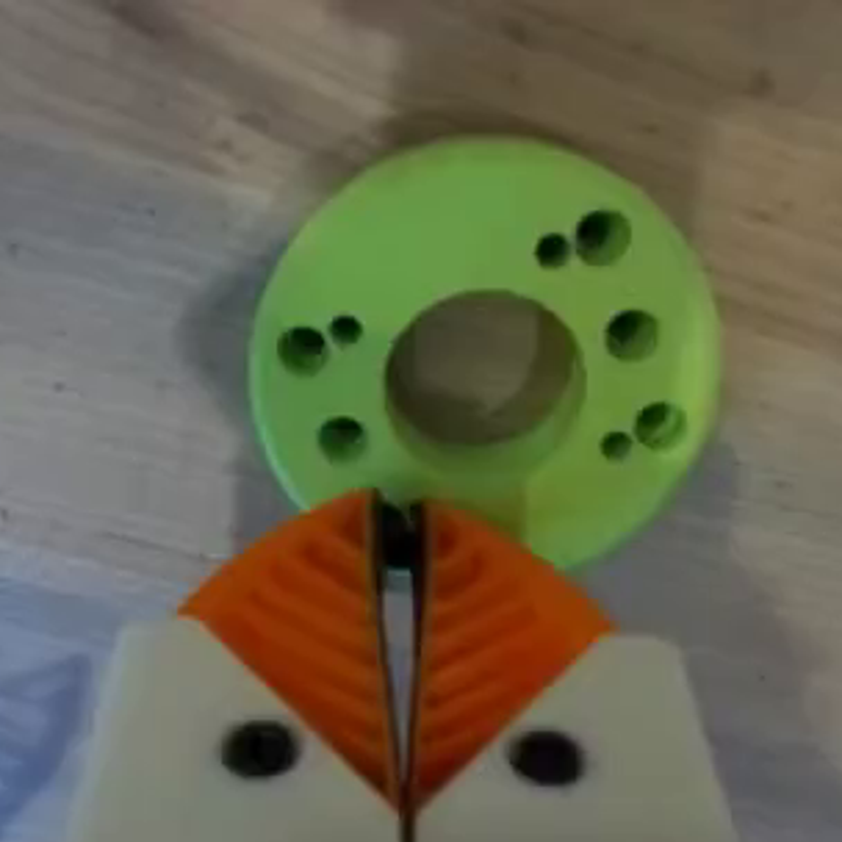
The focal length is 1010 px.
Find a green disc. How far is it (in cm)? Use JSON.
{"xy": [472, 217], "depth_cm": 17.8}
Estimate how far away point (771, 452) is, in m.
0.217
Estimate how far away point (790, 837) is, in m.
0.259
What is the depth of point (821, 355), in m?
0.208
